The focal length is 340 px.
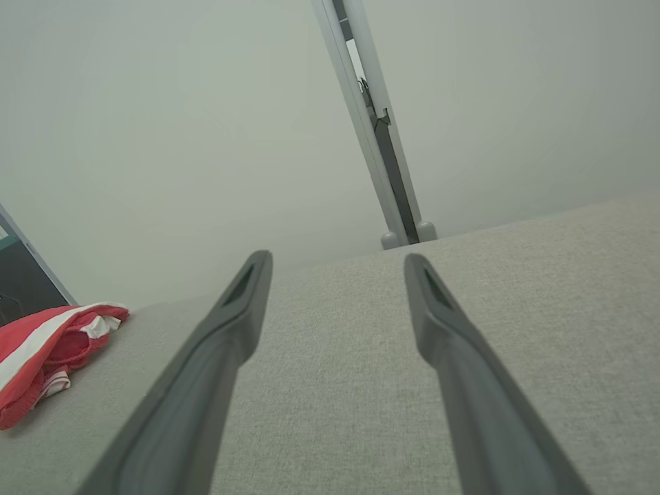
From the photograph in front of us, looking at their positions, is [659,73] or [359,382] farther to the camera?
[659,73]

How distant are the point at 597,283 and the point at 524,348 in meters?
0.09

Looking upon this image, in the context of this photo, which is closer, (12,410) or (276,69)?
(12,410)

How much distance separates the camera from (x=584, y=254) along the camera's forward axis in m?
0.29

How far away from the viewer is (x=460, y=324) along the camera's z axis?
7.6cm

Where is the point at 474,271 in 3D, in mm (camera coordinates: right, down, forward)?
(144, 24, 330)

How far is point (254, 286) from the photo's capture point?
91 mm

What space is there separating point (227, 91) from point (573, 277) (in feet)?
2.24

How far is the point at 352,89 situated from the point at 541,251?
0.49 m

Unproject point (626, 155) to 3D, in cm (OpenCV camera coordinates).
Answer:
(57.5, -18.0, 60.9)

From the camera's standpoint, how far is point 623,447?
0.16 m

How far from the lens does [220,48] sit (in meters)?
0.65

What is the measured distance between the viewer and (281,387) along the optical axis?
0.923 feet

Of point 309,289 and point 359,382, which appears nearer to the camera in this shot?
point 359,382

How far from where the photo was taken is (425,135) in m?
0.67

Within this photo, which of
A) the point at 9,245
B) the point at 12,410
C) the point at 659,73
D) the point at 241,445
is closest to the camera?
the point at 241,445

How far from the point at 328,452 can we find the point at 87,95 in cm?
88.5

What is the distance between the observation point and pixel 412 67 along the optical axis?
0.62 metres

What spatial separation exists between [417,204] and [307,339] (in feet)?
1.67

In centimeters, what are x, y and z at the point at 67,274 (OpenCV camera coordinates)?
(-78.3, 8.1, 100.7)

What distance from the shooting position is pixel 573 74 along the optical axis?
56.7 cm

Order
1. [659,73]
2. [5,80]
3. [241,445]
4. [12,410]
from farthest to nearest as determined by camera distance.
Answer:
1. [5,80]
2. [659,73]
3. [12,410]
4. [241,445]

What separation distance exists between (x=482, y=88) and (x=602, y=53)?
0.20 m
